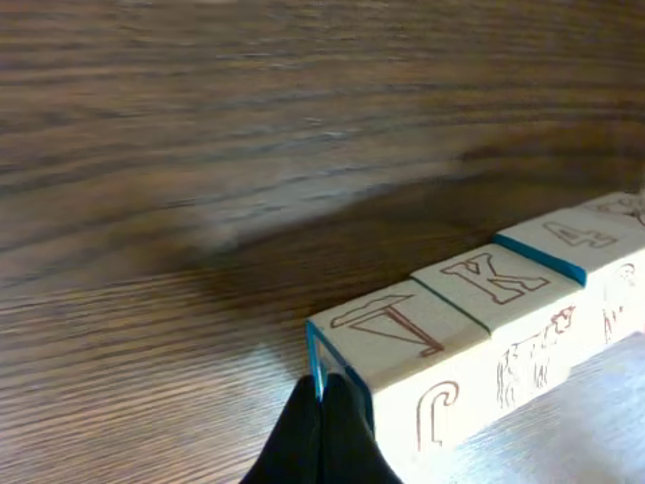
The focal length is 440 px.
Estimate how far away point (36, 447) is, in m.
0.088
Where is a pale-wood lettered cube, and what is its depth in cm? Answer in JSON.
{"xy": [513, 295], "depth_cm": 10.2}
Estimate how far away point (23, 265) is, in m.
0.075
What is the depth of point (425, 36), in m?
0.096
